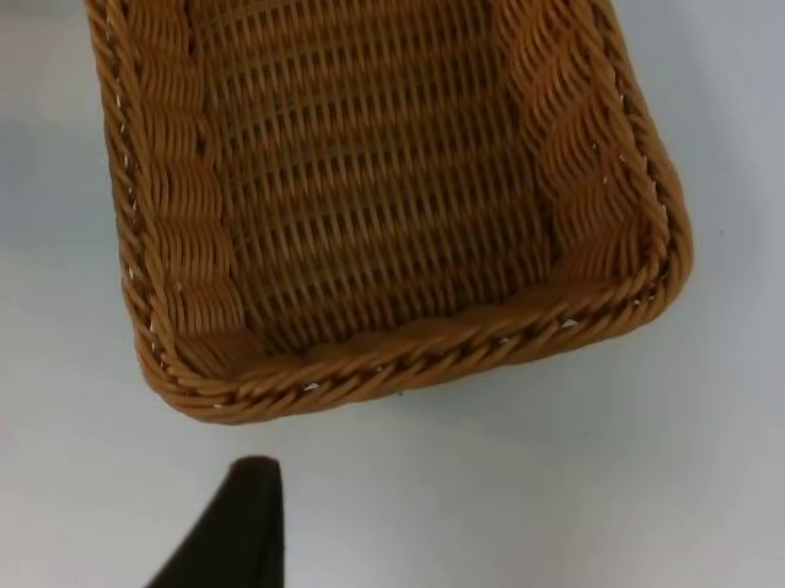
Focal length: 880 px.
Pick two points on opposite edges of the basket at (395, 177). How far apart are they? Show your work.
Physical span: about 18.9 cm
Edges: (110, 171), (640, 92)
Apparent span = sqrt((640 - 110)^2 + (171 - 92)^2) = 536 px
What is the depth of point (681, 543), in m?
0.332
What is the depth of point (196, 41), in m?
0.383
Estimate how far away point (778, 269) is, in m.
0.359
